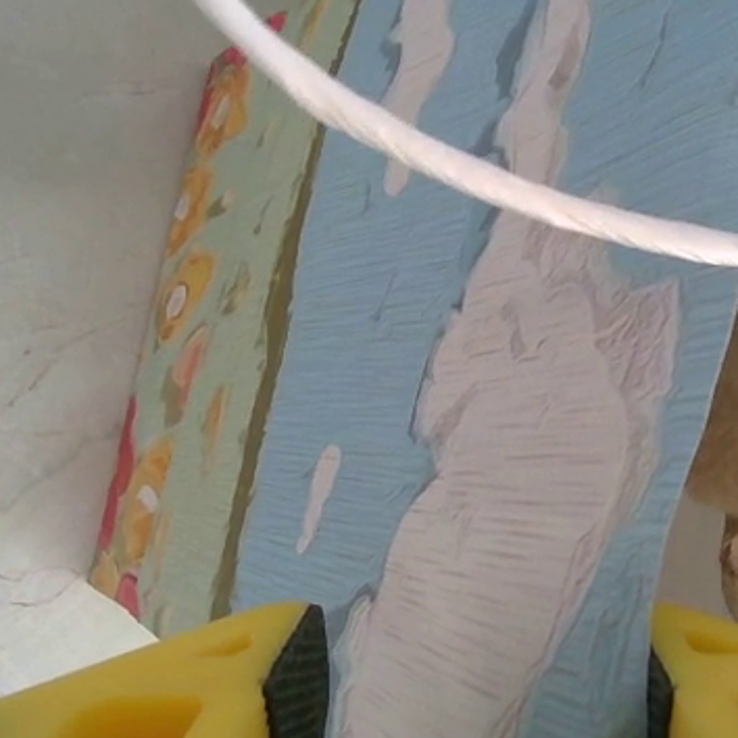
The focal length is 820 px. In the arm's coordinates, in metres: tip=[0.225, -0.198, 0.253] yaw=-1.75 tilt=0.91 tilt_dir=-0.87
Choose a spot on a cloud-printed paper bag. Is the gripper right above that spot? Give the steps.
Cloud-printed paper bag: pixel (513, 372)
Going straight down, the gripper lands at: (12, 552)
Offset right in the picture ≈ 0.011 m
Offset up in the picture ≈ 0.033 m
Picture right, in the arm's axes = (cos(yaw), sin(yaw)) = (cos(-1.75), sin(-1.75)) = (-0.178, -0.984)
Picture up, in the arm's axes = (-sin(yaw), cos(yaw)) = (0.984, -0.178)
Move = offset right × picture right + offset up × picture up = 0.011 × (-0.178, -0.984) + 0.033 × (0.984, -0.178) = (0.031, -0.017) m
New position = tip + move = (0.225, -0.198) + (0.031, -0.017) = (0.256, -0.215) m
Distance to move = √(0.031² + (-0.017)²) = 0.035 m
Lined up (within 0.02 m)? 0.035 ≥ 0.02, so no
